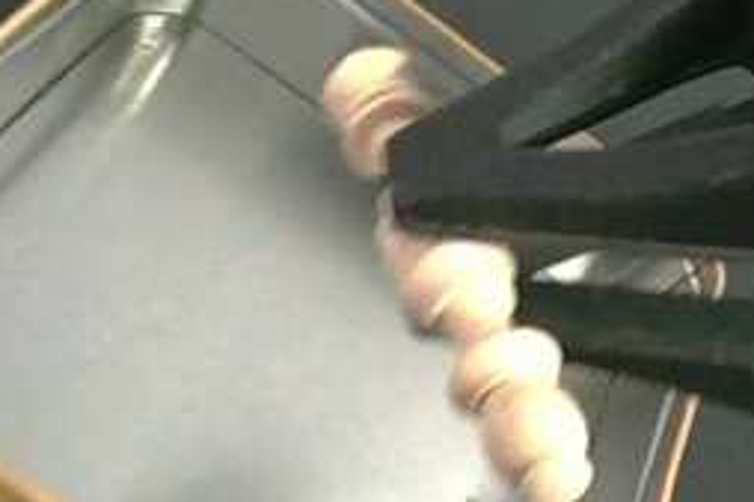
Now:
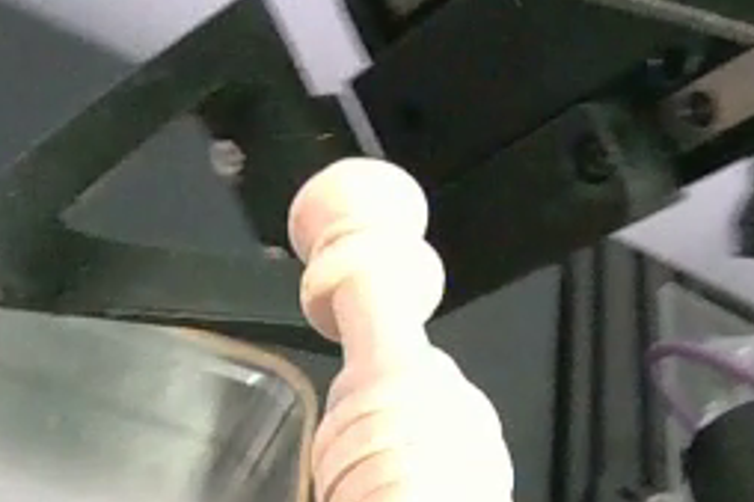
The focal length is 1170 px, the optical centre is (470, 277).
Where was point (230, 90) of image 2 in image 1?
moved
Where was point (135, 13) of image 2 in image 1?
out of view
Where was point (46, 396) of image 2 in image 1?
hidden
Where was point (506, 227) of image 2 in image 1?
moved
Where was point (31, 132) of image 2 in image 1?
out of view
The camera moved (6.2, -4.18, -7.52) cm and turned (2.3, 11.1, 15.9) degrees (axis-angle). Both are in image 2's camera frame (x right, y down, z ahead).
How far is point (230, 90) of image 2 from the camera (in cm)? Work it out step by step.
Match in image 1: it moved, so can't triangulate
Depth by eye ≈ 19.7 cm
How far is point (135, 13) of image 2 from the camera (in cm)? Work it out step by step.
Match in image 1: out of view, so can't triangulate
Depth by eye ≈ 65.3 cm
